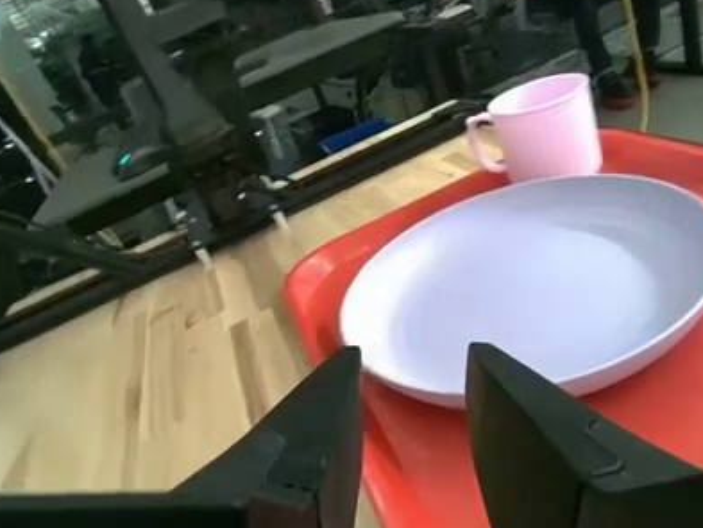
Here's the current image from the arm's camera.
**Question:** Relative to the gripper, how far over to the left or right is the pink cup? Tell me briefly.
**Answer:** Best guess: 14.6 centimetres right.

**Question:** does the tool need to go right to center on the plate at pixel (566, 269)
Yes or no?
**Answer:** Yes

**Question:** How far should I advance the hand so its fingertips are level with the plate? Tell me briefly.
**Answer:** Approximately 30.0 centimetres.

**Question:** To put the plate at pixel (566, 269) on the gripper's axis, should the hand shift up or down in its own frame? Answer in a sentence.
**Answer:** Go down.

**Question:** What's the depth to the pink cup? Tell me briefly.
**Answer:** Estimated at 48.3 centimetres.

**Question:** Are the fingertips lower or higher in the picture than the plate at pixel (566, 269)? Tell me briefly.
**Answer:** In the picture, the fingertips appear lower than the plate at pixel (566, 269).

